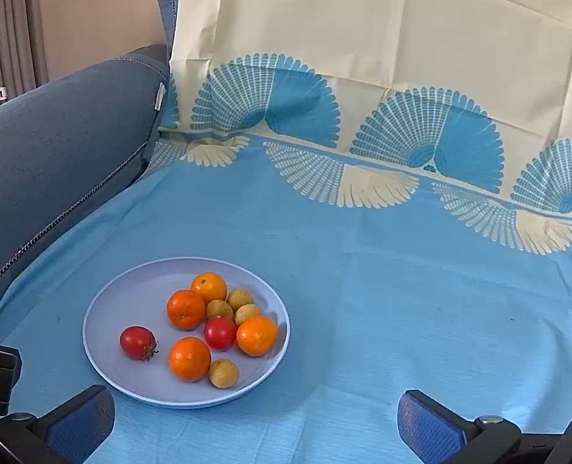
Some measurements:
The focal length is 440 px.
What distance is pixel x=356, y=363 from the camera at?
402 millimeters.
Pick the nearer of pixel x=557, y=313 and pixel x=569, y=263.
Pixel x=557, y=313.
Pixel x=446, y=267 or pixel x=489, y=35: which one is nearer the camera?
Pixel x=446, y=267.
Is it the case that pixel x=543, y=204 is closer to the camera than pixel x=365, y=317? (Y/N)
N.
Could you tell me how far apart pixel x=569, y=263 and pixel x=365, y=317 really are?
369 millimeters.
